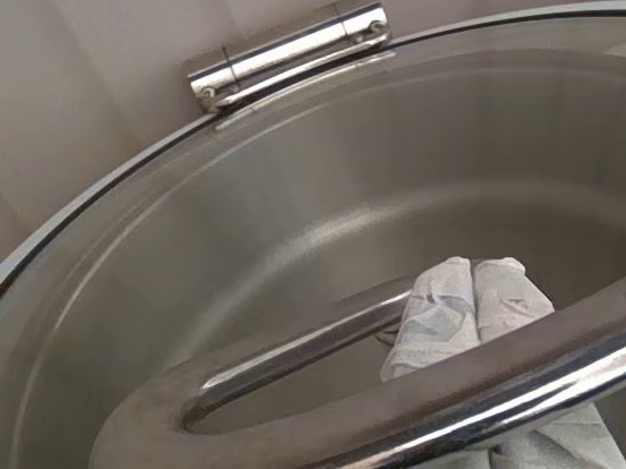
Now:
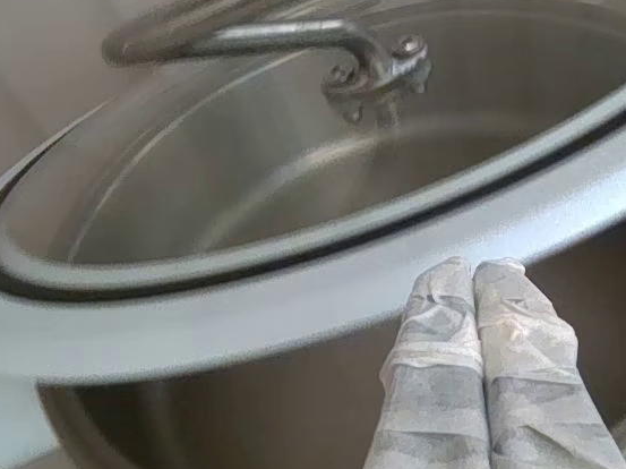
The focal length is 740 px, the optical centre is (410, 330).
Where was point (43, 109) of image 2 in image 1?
[18, 195]
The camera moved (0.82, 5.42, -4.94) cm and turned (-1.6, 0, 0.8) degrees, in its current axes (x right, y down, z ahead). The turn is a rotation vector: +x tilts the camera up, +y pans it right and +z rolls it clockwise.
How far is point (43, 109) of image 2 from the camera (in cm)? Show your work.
In image 1: (18, 195)
Lens distortion: small
With the camera's turn undone = (18, 195) rotated by (1.6, 0, -0.8) degrees = (14, 179)
Shift in y = 179 - 109 = 70 px
Pixels from centre = 179 - 330 = -151 px
Depth = (focal length * move down - pixels from centre * move ahead) / shift = (740 * 5.42 - (-151) * (-4.94)) / 70 = (4010.8 - 745.94) / 70 = 3264.86 / 70 = 46.6 cm
